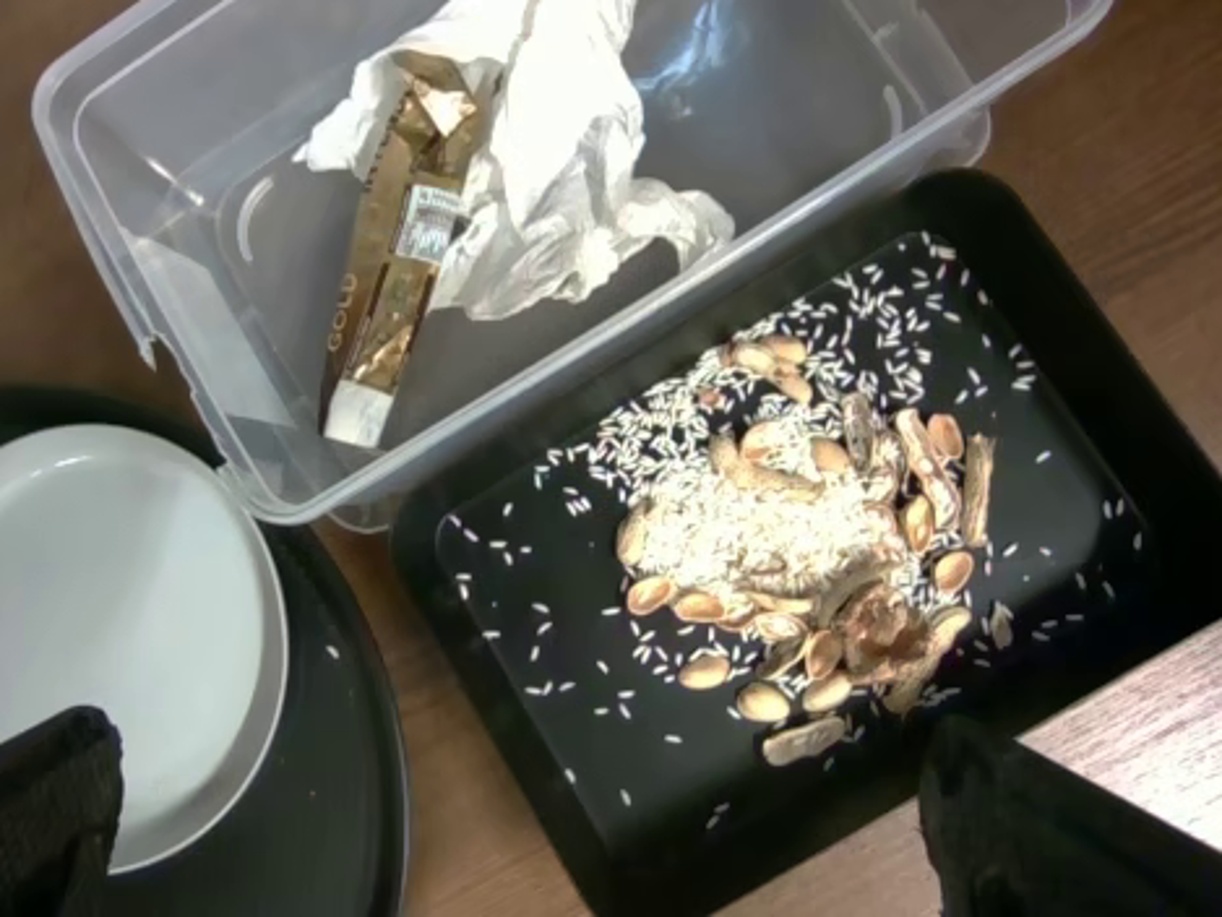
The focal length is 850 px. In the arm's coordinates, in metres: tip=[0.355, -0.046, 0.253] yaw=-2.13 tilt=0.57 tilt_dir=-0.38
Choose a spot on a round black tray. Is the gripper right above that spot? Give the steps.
Round black tray: pixel (300, 853)
Going straight down, the gripper lands at: (591, 611)
Offset right in the image ≈ -0.121 m
Offset up in the image ≈ -0.102 m
Image right, in the arm's axes = (cos(yaw), sin(yaw)) = (cos(-2.13), sin(-2.13)) = (-0.531, -0.848)
Image up, in the arm's axes = (-sin(yaw), cos(yaw)) = (0.848, -0.531)
Move = offset right * image right + offset up * image up = -0.121 * (-0.531, -0.848) + (-0.102) * (0.848, -0.531) = (-0.022, 0.157) m
Target = tip + move = (0.355, -0.046) + (-0.022, 0.157) = (0.333, 0.111) m
Distance to move = sqrt((-0.022)^2 + 0.157^2) = 0.159 m
Lined up (within 0.02 m)? 0.159 >= 0.02, so no
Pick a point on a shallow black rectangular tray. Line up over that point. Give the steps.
Shallow black rectangular tray: pixel (676, 821)
Going straight down, the gripper lands at: (591, 611)
Offset right in the image ≈ 0.033 m
Offset up in the image ≈ -0.083 m
Image right, in the arm's axes = (cos(yaw), sin(yaw)) = (cos(-2.13), sin(-2.13)) = (-0.531, -0.848)
Image up, in the arm's axes = (-sin(yaw), cos(yaw)) = (0.848, -0.531)
Move = offset right * image right + offset up * image up = 0.033 * (-0.531, -0.848) + (-0.083) * (0.848, -0.531) = (-0.088, 0.016) m
Target = tip + move = (0.355, -0.046) + (-0.088, 0.016) = (0.267, -0.030) m
Distance to move = sqrt((-0.088)^2 + 0.016^2) = 0.089 m
Lined up to begin with (within 0.02 m)? 0.089 >= 0.02, so no
